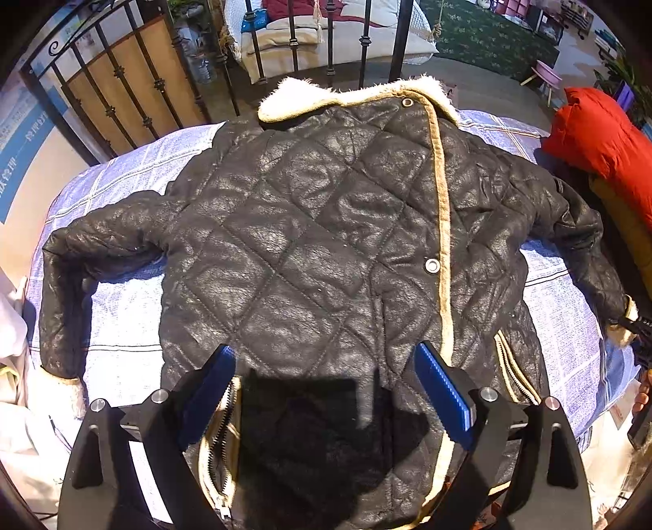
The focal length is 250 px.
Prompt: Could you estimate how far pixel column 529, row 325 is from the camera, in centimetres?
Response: about 20.8 cm

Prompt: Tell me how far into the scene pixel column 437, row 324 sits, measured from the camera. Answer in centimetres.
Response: about 18.7 cm

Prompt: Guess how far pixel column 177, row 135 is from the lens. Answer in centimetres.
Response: about 37.2 cm

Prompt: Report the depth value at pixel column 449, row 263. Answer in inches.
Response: about 8.0 in

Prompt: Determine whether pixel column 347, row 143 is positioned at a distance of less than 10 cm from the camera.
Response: nope

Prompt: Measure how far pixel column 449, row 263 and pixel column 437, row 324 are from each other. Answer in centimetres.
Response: about 5.6 cm

